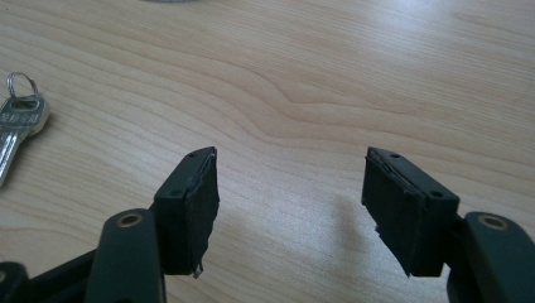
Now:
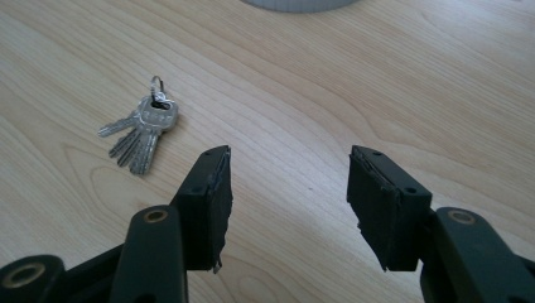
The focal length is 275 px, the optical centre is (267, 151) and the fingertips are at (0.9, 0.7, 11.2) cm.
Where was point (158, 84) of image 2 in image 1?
[27, 85]
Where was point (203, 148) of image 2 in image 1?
[83, 147]
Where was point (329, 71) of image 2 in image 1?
[230, 46]
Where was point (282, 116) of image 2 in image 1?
[178, 98]
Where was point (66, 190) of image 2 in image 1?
out of view
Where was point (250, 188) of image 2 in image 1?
[140, 182]
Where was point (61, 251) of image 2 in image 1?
out of view
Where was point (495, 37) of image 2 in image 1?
out of view
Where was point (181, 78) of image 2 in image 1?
[61, 78]
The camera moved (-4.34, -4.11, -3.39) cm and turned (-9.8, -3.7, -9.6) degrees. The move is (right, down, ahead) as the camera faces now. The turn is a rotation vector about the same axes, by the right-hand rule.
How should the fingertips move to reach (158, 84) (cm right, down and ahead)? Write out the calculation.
In image 1: (27, 85)
Lens distortion: small
With the camera's turn undone = (27, 85) rotated by (9.8, 3.7, 9.6) degrees = (60, -2)
Shift in x = 60 − 158 = -98 px
Pixels from centre = 60 − 267 = -207 px
Depth = (focal length × move right − pixels from centre × move ahead) ÷ shift = (275 × (-4.34) − (-207) × (-3.39)) ÷ (-98) = (-1193.5 − 701.73) ÷ (-98) = -1895.23 ÷ (-98) = 19.3 cm
Right of the camera = (x − centre x) × depth ÷ focal length = (158 − 267) × 19.3 ÷ 275 = -7.6 cm
Down from the camera = (y − centre y) × depth ÷ focal length = (84 − 151) × 19.3 ÷ 275 = -4.7 cm
Offset = (right, down, depth) − fingertips = (-7.6, -4.7, 19.3) − (0.9, 0.7, 11.2) = (-8.5, -5.4, 8.1) cm
If I closed now, would that point be between the fingertips? no
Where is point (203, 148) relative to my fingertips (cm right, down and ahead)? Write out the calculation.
In image 1: (83, 147)
Lens distortion: small
With the camera's turn undone = (83, 147) rotated by (9.8, 3.7, 9.6) degrees = (110, 72)
Shift in x = 110 − 203 = -93 px
Pixels from centre = 110 − 267 = -157 px
Depth = (focal length × move right − pixels from centre × move ahead) ÷ shift = (275 × (-4.34) − (-157) × (-3.39)) ÷ (-93) = (-1193.5 − 532.23) ÷ (-93) = -1725.73 ÷ (-93) = 18.6 cm
Right of the camera = (x − centre x) × depth ÷ focal length = (203 − 267) × 18.6 ÷ 275 = -4.3 cm
Down from the camera = (y − centre y) × depth ÷ focal length = (148 − 151) × 18.6 ÷ 275 = -0.2 cm
Offset = (right, down, depth) − fingertips = (-4.3, -0.2, 18.6) − (0.9, 0.7, 11.2) = (-5.2, -0.9, 7.4) cm
If I closed now, would that point be between the fingertips? no
